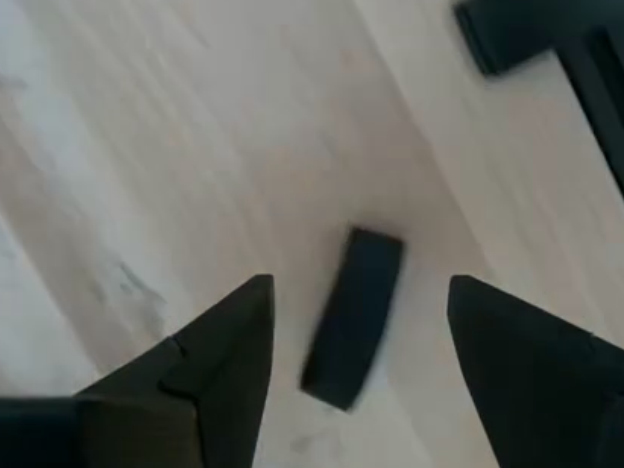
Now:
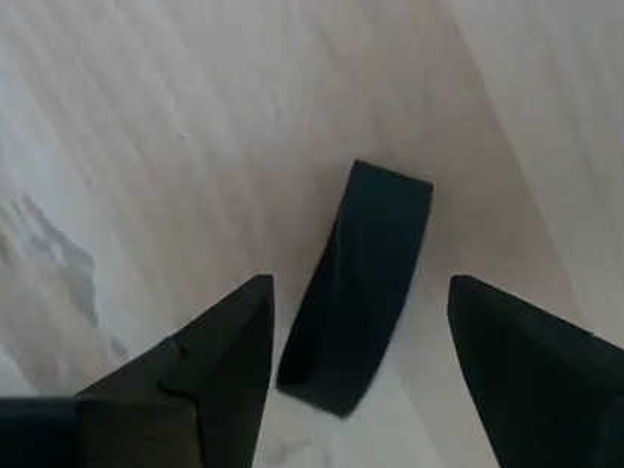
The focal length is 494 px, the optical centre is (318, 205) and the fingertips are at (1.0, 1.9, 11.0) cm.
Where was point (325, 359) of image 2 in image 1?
[329, 364]
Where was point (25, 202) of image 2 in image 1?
[116, 260]
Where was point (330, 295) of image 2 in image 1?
[334, 320]
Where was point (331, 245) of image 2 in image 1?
[336, 288]
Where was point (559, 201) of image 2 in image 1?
[499, 251]
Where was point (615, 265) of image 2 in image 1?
[544, 294]
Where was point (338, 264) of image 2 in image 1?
[339, 298]
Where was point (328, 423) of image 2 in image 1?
[338, 417]
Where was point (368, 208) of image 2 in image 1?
[359, 257]
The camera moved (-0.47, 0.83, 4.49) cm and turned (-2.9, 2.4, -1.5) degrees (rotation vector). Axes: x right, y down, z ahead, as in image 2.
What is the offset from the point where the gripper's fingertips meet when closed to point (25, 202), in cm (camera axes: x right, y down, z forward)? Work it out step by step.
Match in image 1: (116, 260)
Lens distortion: small
Without the rotation = (116, 260) rotated by (2.9, -2.4, 1.5) degrees = (91, 230)
Shift in x = 91 − 25 = 66 px
Pixels from centre = 91 − 318 = -227 px
Depth = (focal length × move right − pixels from centre × move ahead) ÷ shift = (494 × (-0.47) − (-227) × 4.49) ÷ 66 = (-232.18 − (-1019.23)) ÷ 66 = 787.05 ÷ 66 = 11.9 cm
Right of the camera = (x − centre x) × depth ÷ focal length = (25 − 318) × 11.9 ÷ 494 = -7.1 cm
Down from the camera = (y − centre y) × depth ÷ focal length = (202 − 205) × 11.9 ÷ 494 = -0.1 cm
From the fingertips = (right, down, depth) − fingertips = (-7.1, -0.1, 11.9) − (1.0, 1.9, 11.0) = (-8.1, -2.0, 0.9) cm
Between the fingers? no
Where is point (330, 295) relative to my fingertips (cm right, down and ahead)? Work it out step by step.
Match in image 1: (334, 320)
Lens distortion: small
Without the rotation = (334, 320) rotated by (2.9, -2.4, 1.5) degrees = (311, 294)
Shift in x = 311 − 330 = -19 px
Pixels from centre = 311 − 318 = -7 px
Depth = (focal length × move right − pixels from centre × move ahead) ÷ shift = (494 × (-0.47) − (-7) × 4.49) ÷ (-19) = (-232.18 − (-31.43)) ÷ (-19) = -200.75 ÷ (-19) = 10.6 cm
Right of the camera = (x − centre x) × depth ÷ focal length = (330 − 318) × 10.6 ÷ 494 = 0.3 cm
Down from the camera = (y − centre y) × depth ÷ focal length = (295 − 205) × 10.6 ÷ 494 = 1.9 cm
From the fingertips = (right, down, depth) − fingertips = (0.3, 1.9, 10.6) − (1.0, 1.9, 11.0) = (-0.7, 0.0, -0.4) cm
Between the fingers? yes
